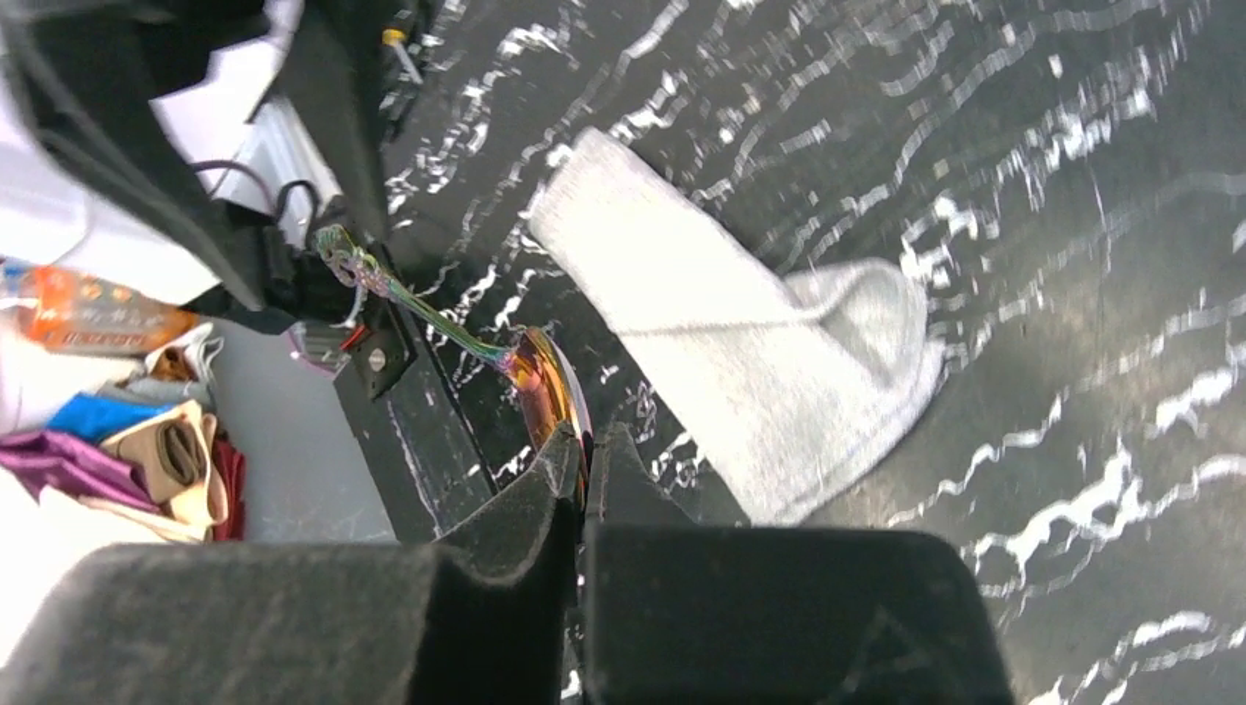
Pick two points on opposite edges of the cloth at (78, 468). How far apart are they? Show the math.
Actual size: about 6.4 cm
Edges: (75, 495), (82, 441)
Apparent size = sqrt((82 - 75)^2 + (495 - 441)^2) = 54 px
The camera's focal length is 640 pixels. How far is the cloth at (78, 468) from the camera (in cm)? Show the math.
Depth = focal length * actual size / apparent size = 640 * 6.4 / 54 = 75.9 cm
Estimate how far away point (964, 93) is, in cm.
30.4
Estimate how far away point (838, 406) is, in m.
0.30
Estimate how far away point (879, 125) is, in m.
0.33
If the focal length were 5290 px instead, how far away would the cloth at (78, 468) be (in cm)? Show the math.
Depth = focal length * actual size / apparent size = 5290 * 6.4 / 54 = 627.0 cm
